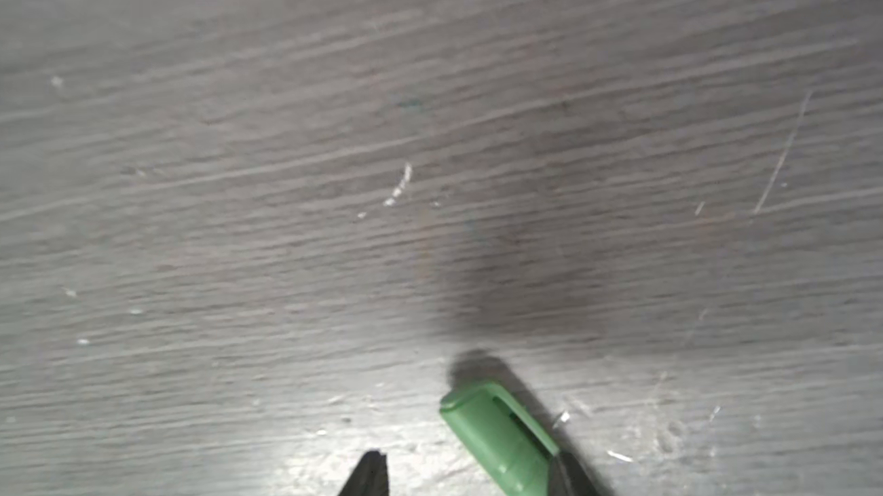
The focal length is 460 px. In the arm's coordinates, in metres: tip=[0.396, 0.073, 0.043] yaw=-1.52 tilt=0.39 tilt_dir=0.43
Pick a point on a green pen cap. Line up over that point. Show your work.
Green pen cap: pixel (501, 435)
Spot straight below the gripper: (491, 418)
Error right in the image ≈ 0.003 m
Error up in the image ≈ -0.004 m
Image right, in the arm's axes = (cos(yaw), sin(yaw)) = (cos(-1.52), sin(-1.52)) = (0.051, -0.999)
Image up, in the arm's axes = (-sin(yaw), cos(yaw)) = (0.999, 0.051)
Move = error right · image right + error up · image up = 0.003 · (0.051, -0.999) + (-0.004) · (0.999, 0.051) = (-0.004, -0.003) m
New position = tip + move = (0.396, 0.073) + (-0.004, -0.003) = (0.392, 0.070) m
Length of the move = √((-0.004)² + (-0.003)²) = 0.005 m
Already lined up (within 0.02 m)? 0.005 < 0.02, so yes
